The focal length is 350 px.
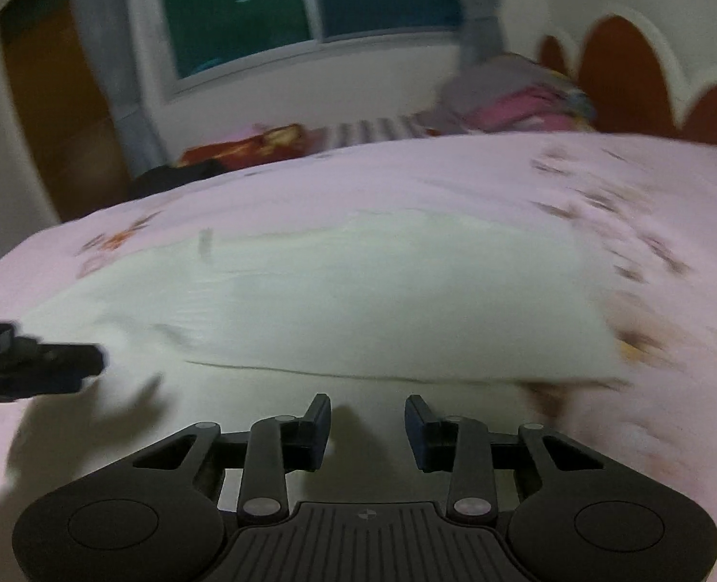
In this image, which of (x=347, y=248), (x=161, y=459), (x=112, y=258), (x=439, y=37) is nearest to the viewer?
(x=161, y=459)

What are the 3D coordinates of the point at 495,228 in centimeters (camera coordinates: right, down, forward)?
(11.2, -5.3, 27.6)

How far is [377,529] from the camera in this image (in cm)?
4.9

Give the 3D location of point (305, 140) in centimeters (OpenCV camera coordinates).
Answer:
(-22.5, -64.2, 141.5)

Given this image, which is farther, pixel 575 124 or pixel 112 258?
pixel 575 124

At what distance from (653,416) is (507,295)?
4.73 inches

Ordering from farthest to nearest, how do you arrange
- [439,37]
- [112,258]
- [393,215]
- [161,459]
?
[439,37] → [112,258] → [393,215] → [161,459]

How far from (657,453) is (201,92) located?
2122 mm

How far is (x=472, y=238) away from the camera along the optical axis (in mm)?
268

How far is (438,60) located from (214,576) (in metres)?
2.014

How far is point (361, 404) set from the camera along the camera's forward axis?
0.562ft

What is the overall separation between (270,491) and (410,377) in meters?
0.127

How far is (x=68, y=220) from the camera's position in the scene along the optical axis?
1868 mm

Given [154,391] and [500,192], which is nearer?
[154,391]

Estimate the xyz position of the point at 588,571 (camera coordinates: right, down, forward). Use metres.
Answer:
(0.033, 0.040, 0.031)

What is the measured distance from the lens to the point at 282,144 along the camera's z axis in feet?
3.790

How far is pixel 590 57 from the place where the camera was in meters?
0.994

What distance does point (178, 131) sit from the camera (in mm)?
1684

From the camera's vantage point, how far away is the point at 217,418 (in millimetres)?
175

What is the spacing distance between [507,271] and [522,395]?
0.329 ft

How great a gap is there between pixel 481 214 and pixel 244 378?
0.236 m

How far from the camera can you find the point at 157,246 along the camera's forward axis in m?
0.347

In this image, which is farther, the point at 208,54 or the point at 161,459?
the point at 208,54
